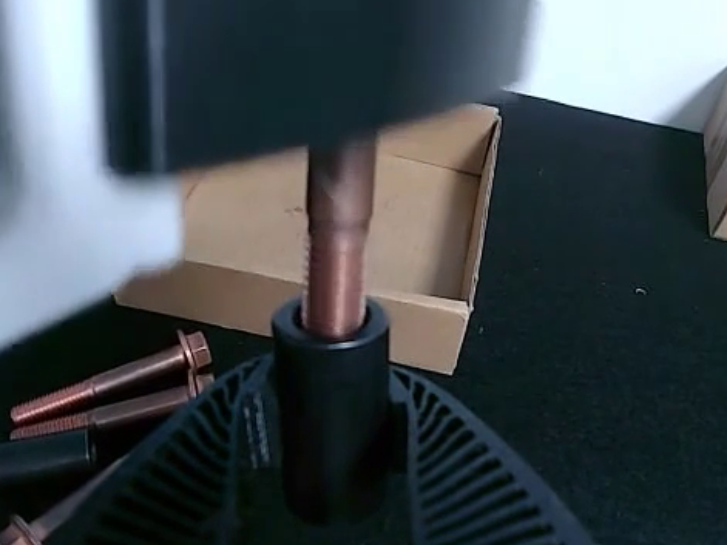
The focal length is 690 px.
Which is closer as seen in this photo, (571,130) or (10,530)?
(10,530)

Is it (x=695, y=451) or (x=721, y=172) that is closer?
(x=695, y=451)

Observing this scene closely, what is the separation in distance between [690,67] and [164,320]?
34.3 cm

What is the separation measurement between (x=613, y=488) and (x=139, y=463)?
0.21 m

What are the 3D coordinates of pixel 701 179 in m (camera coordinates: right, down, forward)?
(0.203, -0.056, 0.416)

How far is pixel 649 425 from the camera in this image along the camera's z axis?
286 millimetres

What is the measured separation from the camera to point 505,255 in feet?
1.17

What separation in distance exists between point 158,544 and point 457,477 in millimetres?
41

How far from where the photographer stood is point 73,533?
0.278ft

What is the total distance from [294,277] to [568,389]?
126 millimetres

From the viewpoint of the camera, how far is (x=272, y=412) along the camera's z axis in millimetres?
122

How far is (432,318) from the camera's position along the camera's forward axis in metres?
0.28

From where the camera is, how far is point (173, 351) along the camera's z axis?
280 mm

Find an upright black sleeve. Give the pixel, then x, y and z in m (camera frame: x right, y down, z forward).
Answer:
(332, 419), at (-0.005, 0.024, 0.116)

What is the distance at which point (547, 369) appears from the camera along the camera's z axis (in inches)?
11.93

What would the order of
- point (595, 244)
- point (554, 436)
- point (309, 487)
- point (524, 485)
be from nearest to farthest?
point (524, 485) < point (309, 487) < point (554, 436) < point (595, 244)

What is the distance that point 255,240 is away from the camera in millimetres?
348

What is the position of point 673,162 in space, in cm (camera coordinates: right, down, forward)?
(19.1, -6.7, 42.6)

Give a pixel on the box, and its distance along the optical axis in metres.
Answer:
(397, 232), 0.360 metres
